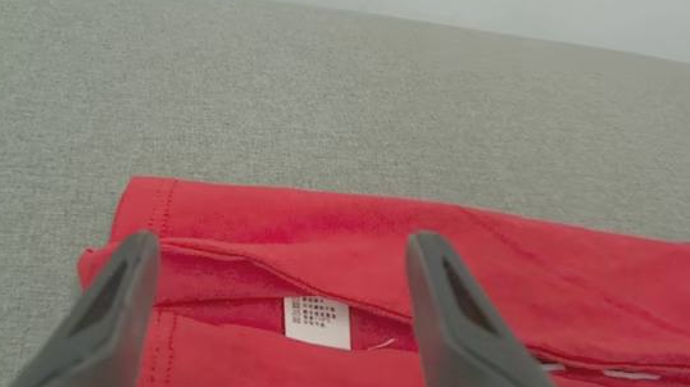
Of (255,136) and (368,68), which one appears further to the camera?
(368,68)

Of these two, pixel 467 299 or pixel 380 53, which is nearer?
pixel 467 299

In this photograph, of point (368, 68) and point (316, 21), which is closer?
point (368, 68)

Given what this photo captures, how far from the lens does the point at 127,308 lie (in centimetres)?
8.6

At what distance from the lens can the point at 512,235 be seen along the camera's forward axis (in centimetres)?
27.6

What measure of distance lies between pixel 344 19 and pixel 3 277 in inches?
12.11

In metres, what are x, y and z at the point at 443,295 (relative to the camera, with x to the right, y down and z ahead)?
(0.013, 0.014, 0.090)

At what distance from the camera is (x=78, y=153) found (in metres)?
0.261

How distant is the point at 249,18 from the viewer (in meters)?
0.404

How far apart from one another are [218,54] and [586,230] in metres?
0.213

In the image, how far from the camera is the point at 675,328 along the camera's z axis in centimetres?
27.2

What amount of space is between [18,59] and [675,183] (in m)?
0.361

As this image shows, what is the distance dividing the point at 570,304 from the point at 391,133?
0.120 meters

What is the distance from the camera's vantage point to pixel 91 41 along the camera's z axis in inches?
13.09

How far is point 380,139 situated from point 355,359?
0.138m

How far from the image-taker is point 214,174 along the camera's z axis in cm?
27.1

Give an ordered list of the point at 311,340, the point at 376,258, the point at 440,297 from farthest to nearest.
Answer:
1. the point at 376,258
2. the point at 311,340
3. the point at 440,297

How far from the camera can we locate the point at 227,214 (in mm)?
235

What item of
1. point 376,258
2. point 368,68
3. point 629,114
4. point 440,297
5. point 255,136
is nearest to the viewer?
point 440,297

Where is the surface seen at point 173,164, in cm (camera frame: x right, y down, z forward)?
(-7.5, -1.3, 26.9)

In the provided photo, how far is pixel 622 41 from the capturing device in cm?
75.2

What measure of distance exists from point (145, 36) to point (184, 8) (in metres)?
0.054

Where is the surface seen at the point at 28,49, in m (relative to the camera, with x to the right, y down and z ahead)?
(-0.166, -0.076, 0.311)
